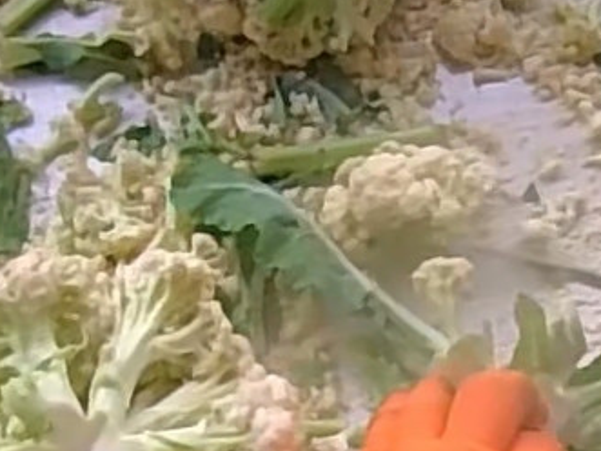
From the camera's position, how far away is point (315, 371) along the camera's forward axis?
1.626ft

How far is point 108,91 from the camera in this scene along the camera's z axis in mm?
572

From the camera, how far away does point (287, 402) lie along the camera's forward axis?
424 mm

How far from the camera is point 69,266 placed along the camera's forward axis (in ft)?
1.428

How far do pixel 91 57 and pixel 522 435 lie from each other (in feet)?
1.009

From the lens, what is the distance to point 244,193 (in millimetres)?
502

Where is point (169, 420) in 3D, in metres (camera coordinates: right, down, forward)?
(-0.052, 0.077, 0.431)

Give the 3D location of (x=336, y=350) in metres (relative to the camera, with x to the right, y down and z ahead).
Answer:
(0.017, 0.058, 0.502)

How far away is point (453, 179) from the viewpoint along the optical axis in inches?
19.18

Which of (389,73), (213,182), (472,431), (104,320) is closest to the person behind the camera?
(472,431)

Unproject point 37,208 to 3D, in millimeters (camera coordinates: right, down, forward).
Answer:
(-132, -9, 539)

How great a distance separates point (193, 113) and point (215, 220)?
7.7 centimetres

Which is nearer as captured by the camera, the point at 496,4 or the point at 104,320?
the point at 104,320

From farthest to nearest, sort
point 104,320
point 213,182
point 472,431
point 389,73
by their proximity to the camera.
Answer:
point 389,73, point 213,182, point 104,320, point 472,431

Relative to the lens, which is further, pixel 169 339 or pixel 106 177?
pixel 106 177

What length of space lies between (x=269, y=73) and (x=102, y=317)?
189 mm

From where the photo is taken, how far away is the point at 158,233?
1.692 ft

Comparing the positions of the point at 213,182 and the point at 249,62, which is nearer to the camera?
the point at 213,182

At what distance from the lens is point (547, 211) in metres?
0.532

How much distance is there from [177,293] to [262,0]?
178 mm

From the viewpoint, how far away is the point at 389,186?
1.587ft

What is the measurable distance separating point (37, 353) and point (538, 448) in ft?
0.636

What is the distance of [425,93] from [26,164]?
0.697 ft
